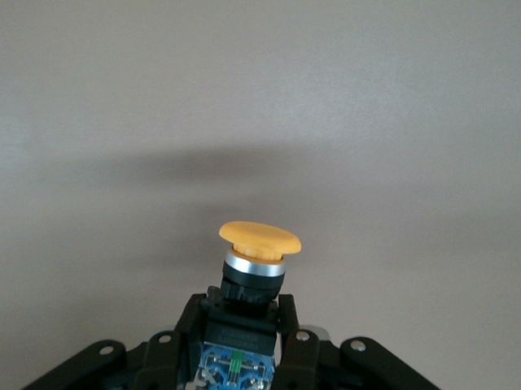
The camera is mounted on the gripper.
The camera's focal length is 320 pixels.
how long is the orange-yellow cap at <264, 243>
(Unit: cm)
3.8 cm
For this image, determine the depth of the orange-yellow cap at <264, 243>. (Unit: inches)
5.6 in
